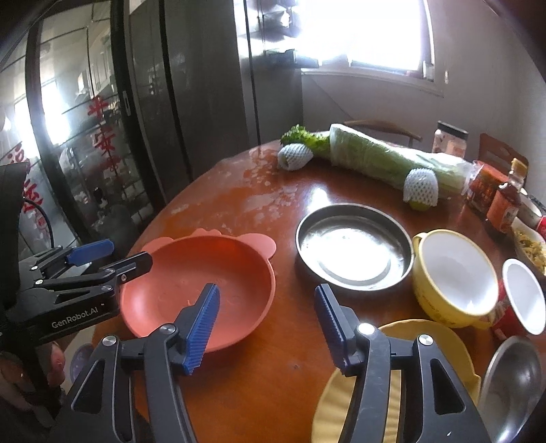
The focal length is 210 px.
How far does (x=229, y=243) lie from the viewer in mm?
226

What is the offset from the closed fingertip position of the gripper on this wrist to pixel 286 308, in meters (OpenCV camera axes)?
(0.015, 0.035, 0.061)

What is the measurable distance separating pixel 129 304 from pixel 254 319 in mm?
127

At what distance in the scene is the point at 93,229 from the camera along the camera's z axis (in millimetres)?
1015

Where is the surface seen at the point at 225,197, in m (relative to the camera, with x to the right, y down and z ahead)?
(-0.076, -0.060, 0.351)

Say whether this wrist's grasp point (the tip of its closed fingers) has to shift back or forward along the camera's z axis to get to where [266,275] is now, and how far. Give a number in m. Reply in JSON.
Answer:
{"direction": "forward", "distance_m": 0.062}

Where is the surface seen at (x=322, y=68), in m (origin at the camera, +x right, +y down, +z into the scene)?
(0.338, -1.041, 0.999)

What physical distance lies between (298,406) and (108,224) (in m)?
1.446

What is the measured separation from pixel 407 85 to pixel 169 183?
1.744 m

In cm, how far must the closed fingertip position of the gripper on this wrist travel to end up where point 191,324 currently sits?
6.0

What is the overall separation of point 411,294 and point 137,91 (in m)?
1.712

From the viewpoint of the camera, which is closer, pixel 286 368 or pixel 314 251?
pixel 286 368

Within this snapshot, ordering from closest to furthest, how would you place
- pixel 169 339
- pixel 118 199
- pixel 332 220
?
1. pixel 169 339
2. pixel 332 220
3. pixel 118 199

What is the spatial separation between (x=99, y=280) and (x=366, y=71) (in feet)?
4.785

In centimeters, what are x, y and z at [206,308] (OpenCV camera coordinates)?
(-3.0, 3.7, 9.5)

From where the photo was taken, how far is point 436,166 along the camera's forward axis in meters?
0.273

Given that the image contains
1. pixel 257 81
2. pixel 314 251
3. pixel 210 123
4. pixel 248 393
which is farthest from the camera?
pixel 210 123

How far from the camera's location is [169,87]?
33.41 inches

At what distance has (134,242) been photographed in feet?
4.133

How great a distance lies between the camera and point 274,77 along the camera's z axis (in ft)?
2.794

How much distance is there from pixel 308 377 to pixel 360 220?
0.208 meters

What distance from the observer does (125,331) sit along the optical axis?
0.168 metres

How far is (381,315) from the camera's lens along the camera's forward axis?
17.1 cm

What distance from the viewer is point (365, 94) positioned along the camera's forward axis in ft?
3.253

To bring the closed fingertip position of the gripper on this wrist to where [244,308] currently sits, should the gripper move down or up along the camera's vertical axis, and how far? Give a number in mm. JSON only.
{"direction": "down", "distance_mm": 34}

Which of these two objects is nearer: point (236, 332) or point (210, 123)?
point (236, 332)

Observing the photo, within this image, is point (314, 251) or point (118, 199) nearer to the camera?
point (314, 251)
